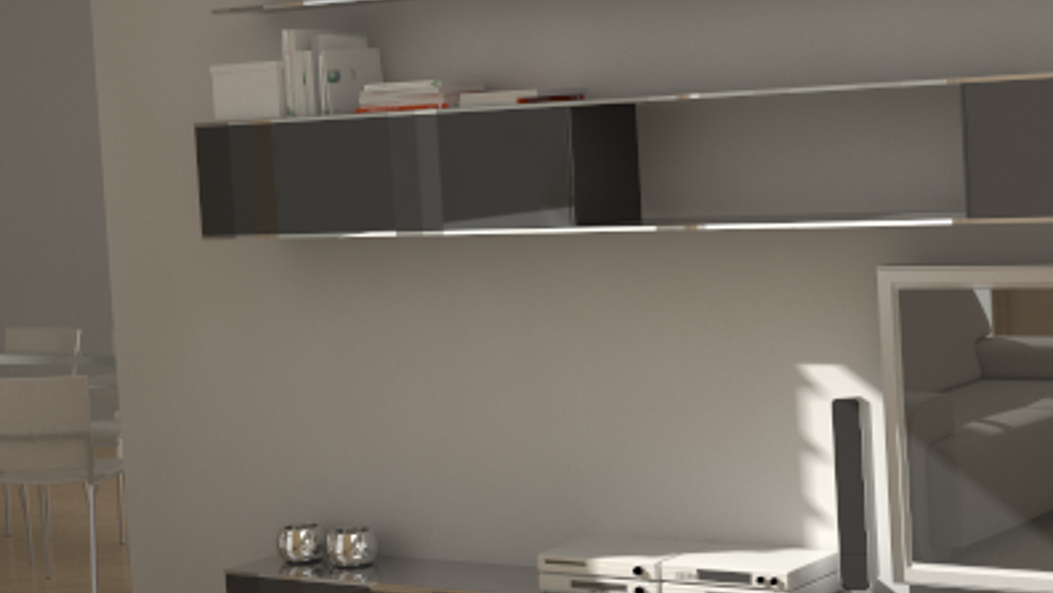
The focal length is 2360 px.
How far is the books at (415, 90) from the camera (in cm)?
598.7
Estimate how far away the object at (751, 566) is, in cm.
558.5
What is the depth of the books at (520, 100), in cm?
583.7
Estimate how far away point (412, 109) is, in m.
5.982
